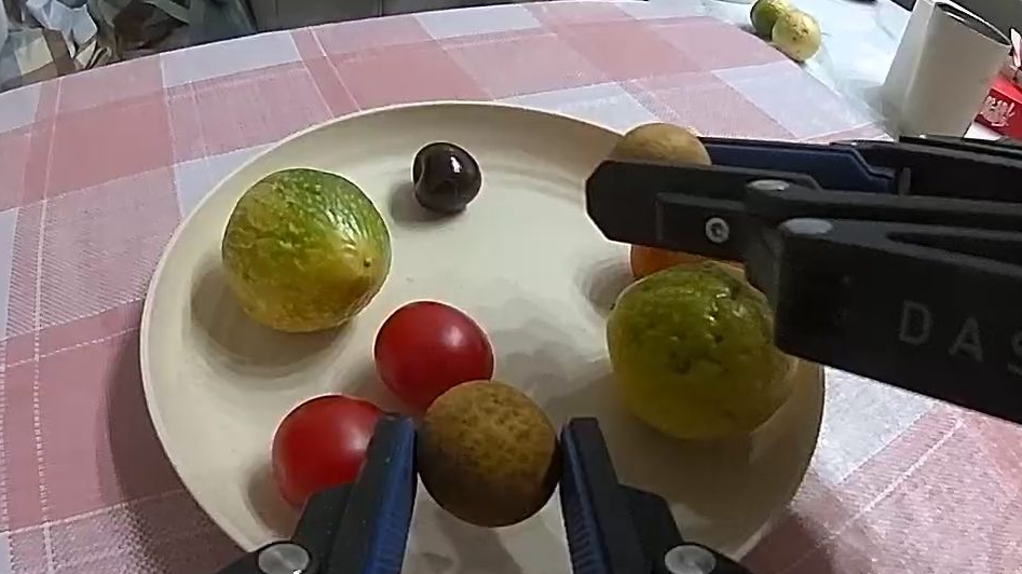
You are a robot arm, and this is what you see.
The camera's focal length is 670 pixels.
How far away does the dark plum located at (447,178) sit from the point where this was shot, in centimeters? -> Looks like 23.7 centimeters.
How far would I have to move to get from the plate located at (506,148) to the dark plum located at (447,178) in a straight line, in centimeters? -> 3.9 centimeters or so.
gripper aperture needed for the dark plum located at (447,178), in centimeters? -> Probably around 2.6 centimeters.
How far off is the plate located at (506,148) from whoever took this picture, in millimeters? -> The depth is 265 millimeters.
